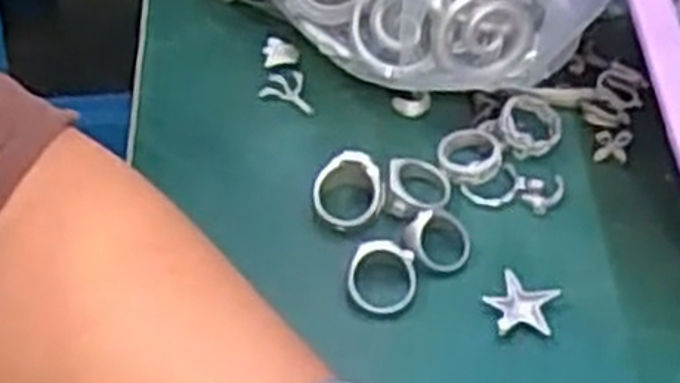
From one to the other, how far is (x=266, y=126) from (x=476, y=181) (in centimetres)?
8.1

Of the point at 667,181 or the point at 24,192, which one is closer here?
the point at 24,192

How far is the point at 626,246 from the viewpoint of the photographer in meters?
0.390

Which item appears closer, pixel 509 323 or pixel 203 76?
pixel 509 323

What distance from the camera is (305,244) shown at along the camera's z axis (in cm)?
38.7

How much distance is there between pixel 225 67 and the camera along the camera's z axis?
44.1 centimetres

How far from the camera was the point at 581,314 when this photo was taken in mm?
372

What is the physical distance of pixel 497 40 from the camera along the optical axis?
40.9 cm

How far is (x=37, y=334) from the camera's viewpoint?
0.288 metres

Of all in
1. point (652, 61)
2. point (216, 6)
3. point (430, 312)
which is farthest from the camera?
point (216, 6)

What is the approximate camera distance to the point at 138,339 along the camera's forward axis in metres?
0.286

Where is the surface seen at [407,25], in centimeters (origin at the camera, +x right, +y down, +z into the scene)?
(2.5, -6.1, 41.1)

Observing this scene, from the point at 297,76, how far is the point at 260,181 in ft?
0.179

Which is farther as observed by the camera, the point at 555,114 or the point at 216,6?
the point at 216,6

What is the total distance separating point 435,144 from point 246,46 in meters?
0.093

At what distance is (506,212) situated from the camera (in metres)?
0.399

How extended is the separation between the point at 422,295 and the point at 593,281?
0.059 meters

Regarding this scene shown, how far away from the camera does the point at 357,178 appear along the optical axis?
0.398 meters

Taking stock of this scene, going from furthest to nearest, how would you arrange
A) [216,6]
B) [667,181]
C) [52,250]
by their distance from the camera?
[216,6] > [667,181] > [52,250]

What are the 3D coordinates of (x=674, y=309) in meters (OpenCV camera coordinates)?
(0.113, 0.040, 0.374)

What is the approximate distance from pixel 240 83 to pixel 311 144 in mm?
45

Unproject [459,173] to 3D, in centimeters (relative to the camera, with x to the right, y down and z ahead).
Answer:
(4.3, -0.6, 40.4)

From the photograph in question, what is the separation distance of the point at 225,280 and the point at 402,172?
0.111 metres
